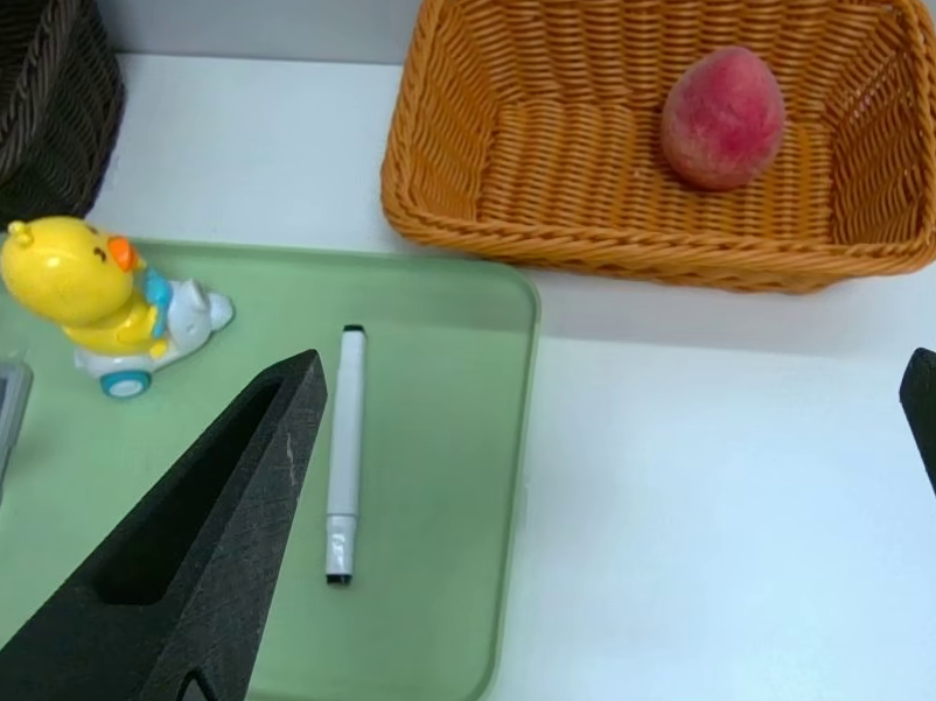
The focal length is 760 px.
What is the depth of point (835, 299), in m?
0.463
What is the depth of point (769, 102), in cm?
42.4
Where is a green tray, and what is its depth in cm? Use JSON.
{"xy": [381, 645], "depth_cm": 39.9}
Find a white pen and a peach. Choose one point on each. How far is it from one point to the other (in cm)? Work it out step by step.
White pen: pixel (344, 474), depth ≈ 42.0 cm
Peach: pixel (723, 106), depth ≈ 42.1 cm
Difference across the image ≈ 29.4 cm
Depth difference = 42.1 − 42.0 = 0.1 cm
Straight-line distance = √(difference across the image² + depth difference²) = √(29.4² + 0.1²) = 29.4 cm
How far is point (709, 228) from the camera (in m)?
0.474
